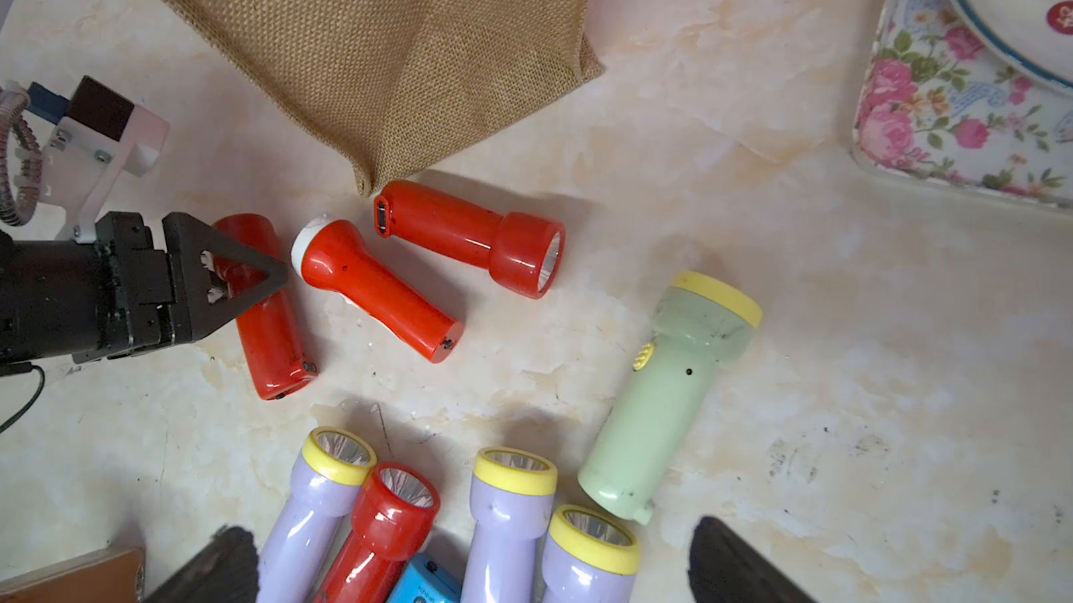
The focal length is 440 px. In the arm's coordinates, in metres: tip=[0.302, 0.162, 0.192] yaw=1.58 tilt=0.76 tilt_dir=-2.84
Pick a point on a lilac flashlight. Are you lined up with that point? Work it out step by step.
Lilac flashlight: pixel (512, 486)
Spot straight below the gripper: (552, 475)
Gap right in the image ≈ -0.019 m
Gap up in the image ≈ -0.005 m
Image right, in the arm's axes = (cos(yaw), sin(yaw)) = (cos(1.58), sin(1.58)) = (-0.009, 1.000)
Image up, in the arm's axes = (-sin(yaw), cos(yaw)) = (-1.000, -0.009)
Move = gap right × image right + gap up × image up = -0.019 × (-0.009, 1.000) + (-0.005) × (-1.000, -0.009) = (0.005, -0.019) m
New position = tip + move = (0.302, 0.162) + (0.005, -0.019) = (0.307, 0.143) m
Length of the move = √(0.005² + (-0.019)²) = 0.01965 m
Lined up (within 0.02 m)? 0.01965 < 0.02, so yes
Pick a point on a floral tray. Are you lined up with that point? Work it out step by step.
Floral tray: pixel (959, 122)
Spot straight below the gripper: (552, 475)
Gap right in the image ≈ 0.224 m
Gap up in the image ≈ 0.173 m
Image right, in the arm's axes = (cos(yaw), sin(yaw)) = (cos(1.58), sin(1.58)) = (-0.009, 1.000)
Image up, in the arm's axes = (-sin(yaw), cos(yaw)) = (-1.000, -0.009)
Move = gap right × image right + gap up × image up = 0.224 × (-0.009, 1.000) + 0.173 × (-1.000, -0.009) = (-0.175, 0.222) m
New position = tip + move = (0.302, 0.162) + (-0.175, 0.222) = (0.127, 0.384) m
Length of the move = √((-0.175)² + 0.222²) = 0.283 m
Lined up (within 0.02 m)? 0.283 ≥ 0.02, so no
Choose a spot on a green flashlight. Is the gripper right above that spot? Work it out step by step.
Green flashlight: pixel (707, 318)
Spot straight below the gripper: (552, 475)
Gap right in the image ≈ 0.081 m
Gap up in the image ≈ 0.072 m
Image right, in the arm's axes = (cos(yaw), sin(yaw)) = (cos(1.58), sin(1.58)) = (-0.009, 1.000)
Image up, in the arm's axes = (-sin(yaw), cos(yaw)) = (-1.000, -0.009)
Move = gap right × image right + gap up × image up = 0.081 × (-0.009, 1.000) + 0.072 × (-1.000, -0.009) = (-0.073, 0.080) m
New position = tip + move = (0.302, 0.162) + (-0.073, 0.080) = (0.229, 0.242) m
Length of the move = √((-0.073)² + 0.080²) = 0.108 m
Lined up (within 0.02 m)? 0.108 ≥ 0.02, so no
